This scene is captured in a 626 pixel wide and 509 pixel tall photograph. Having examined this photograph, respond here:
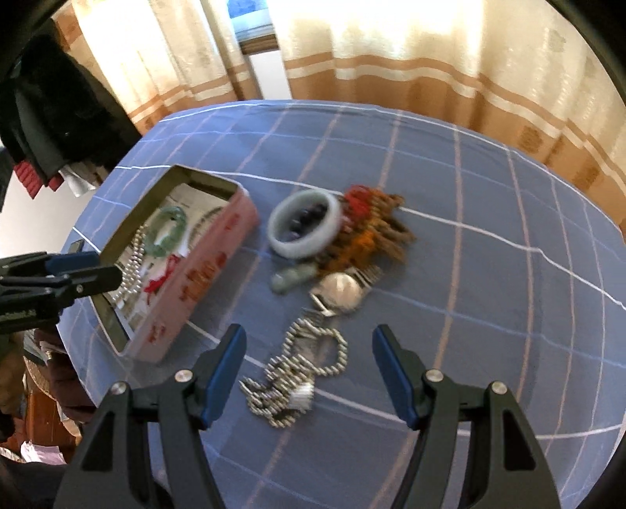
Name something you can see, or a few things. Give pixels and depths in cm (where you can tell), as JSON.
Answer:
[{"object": "greenish stone", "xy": [292, 278], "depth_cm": 20.1}, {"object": "blue checked tablecloth", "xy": [508, 235], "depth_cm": 18.3}, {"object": "wristwatch", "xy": [340, 294], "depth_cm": 18.8}, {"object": "silver bead chain", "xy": [301, 375]}]

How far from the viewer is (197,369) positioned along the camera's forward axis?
0.08 m

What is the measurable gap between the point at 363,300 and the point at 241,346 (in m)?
0.11

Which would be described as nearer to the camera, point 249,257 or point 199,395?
point 199,395

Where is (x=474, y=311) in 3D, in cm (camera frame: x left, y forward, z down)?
(-14.2, 16.3, 3.7)

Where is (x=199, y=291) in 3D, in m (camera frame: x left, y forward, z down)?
(0.101, 0.210, 0.024)

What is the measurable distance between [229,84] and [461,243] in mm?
820

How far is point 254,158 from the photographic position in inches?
11.58

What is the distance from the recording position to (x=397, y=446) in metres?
0.13

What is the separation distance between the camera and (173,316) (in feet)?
0.63

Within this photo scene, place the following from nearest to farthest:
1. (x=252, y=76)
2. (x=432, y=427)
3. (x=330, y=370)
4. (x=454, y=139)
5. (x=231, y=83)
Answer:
1. (x=432, y=427)
2. (x=330, y=370)
3. (x=454, y=139)
4. (x=231, y=83)
5. (x=252, y=76)

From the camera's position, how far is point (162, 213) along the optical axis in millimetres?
266

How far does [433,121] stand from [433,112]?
0.41m

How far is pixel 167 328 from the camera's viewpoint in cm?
18.9

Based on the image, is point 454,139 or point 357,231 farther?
point 454,139

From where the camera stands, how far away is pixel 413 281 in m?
0.19

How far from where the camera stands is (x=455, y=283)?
17.7cm

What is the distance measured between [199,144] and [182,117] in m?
0.21
